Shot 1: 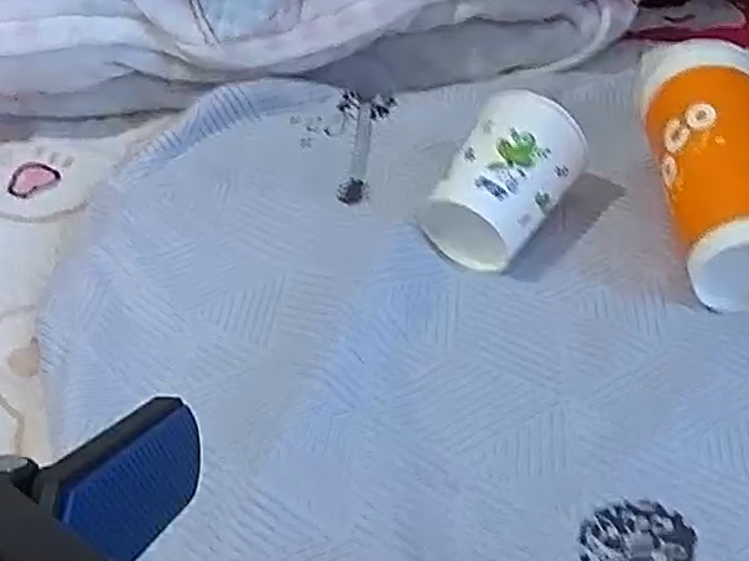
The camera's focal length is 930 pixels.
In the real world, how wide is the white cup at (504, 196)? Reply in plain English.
It measures about 5.8cm.
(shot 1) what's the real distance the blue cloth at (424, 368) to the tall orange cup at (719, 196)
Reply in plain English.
Just about 16.6cm.
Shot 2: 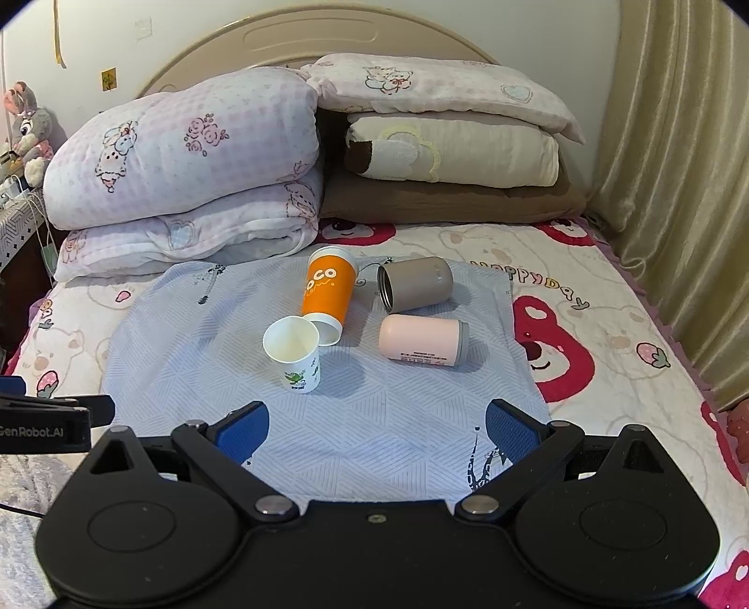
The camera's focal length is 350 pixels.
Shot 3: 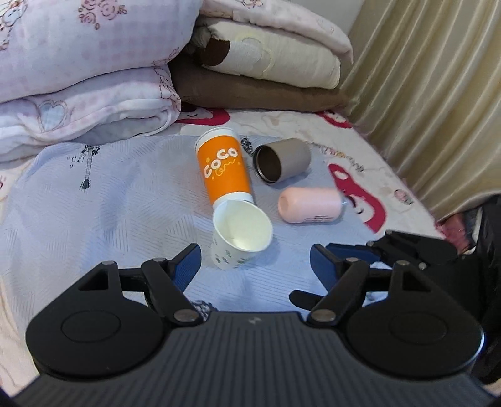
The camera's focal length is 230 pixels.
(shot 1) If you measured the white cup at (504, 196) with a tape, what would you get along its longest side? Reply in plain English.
10.0cm or so.
